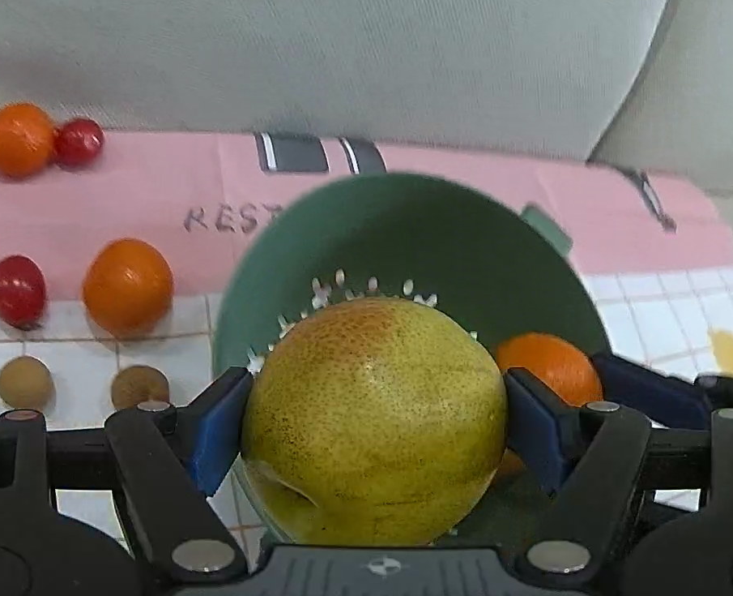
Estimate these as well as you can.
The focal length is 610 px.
**Question:** The point at (102,208) or the point at (280,128), farther from camera?
**Answer:** The point at (280,128).

**Question:** Say how far the point at (102,208) is from the point at (280,128). Measure in inches.
**Answer:** Approx. 5.2 inches.

**Question:** Which is the far one, the point at (68,557) or the point at (155,40)?
**Answer:** The point at (155,40).

**Question:** What's the distance from my viewpoint to the point at (408,125) in inches?
**Answer:** Approx. 16.4 inches.

**Question:** Tell me if the point at (621,92) is beyond 31 inches from the camera.
**Answer:** Nope.

**Question:** How far does the camera sit from the point at (662,267) in inches?
**Answer:** Approx. 17.6 inches.

